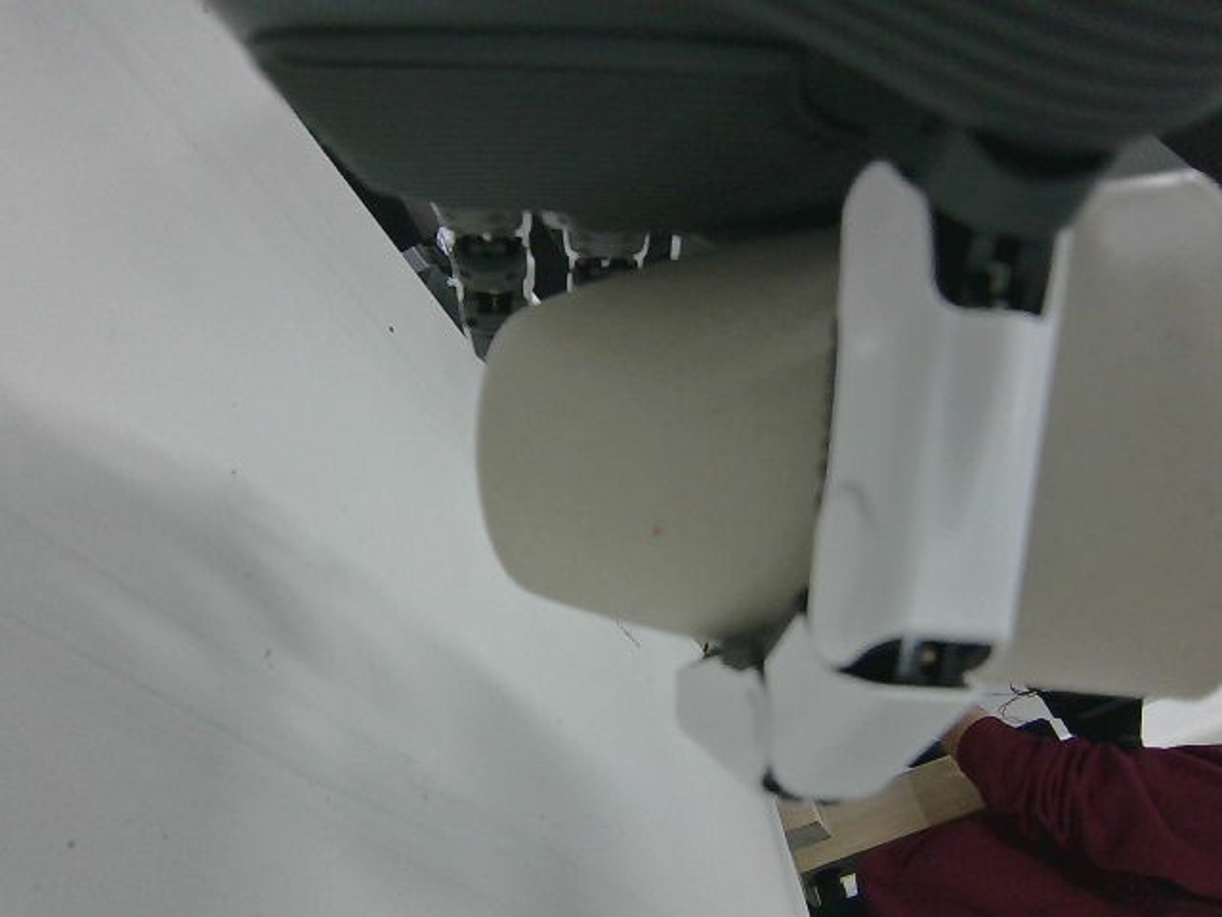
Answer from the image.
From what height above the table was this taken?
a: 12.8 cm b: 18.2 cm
b: 18.2 cm
